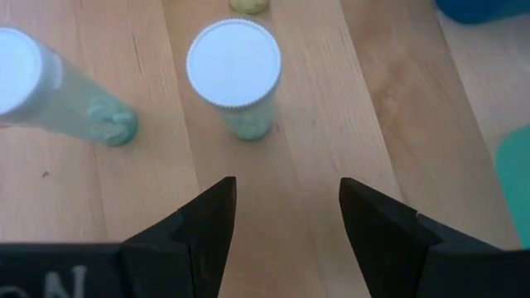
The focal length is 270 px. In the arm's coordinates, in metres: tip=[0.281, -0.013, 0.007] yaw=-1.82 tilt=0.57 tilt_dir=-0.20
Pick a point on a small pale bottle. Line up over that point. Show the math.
Small pale bottle: pixel (54, 100)
Where the gripper would land: (288, 197)
Offset right in the image: about -0.073 m
Offset up in the image: about 0.026 m
Image right, in the arm's axes = (cos(yaw), sin(yaw)) = (cos(-1.82), sin(-1.82)) = (-0.247, -0.969)
Image up, in the arm's axes = (-sin(yaw), cos(yaw)) = (0.969, -0.247)
Move = offset right * image right + offset up * image up = -0.073 * (-0.247, -0.969) + 0.026 * (0.969, -0.247) = (0.043, 0.064) m
Goal = tip + move = (0.281, -0.013) + (0.043, 0.064) = (0.324, 0.051) m
Length of the move = sqrt(0.043^2 + 0.064^2) = 0.077 m
Lined up already (within 0.02 m)? 0.077 >= 0.02, so no
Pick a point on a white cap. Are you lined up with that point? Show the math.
White cap: pixel (234, 56)
Where the gripper would land: (288, 197)
Offset right in the image: about -0.017 m
Offset up in the image: about 0.036 m
Image right, in the arm's axes = (cos(yaw), sin(yaw)) = (cos(-1.82), sin(-1.82)) = (-0.247, -0.969)
Image up, in the arm's axes = (-sin(yaw), cos(yaw)) = (0.969, -0.247)
Move = offset right * image right + offset up * image up = -0.017 * (-0.247, -0.969) + 0.036 * (0.969, -0.247) = (0.039, 0.008) m
Goal = tip + move = (0.281, -0.013) + (0.039, 0.008) = (0.320, -0.005) m
Length of the move = sqrt(0.039^2 + 0.008^2) = 0.040 m
Lined up (within 0.02 m)? 0.040 >= 0.02, so no
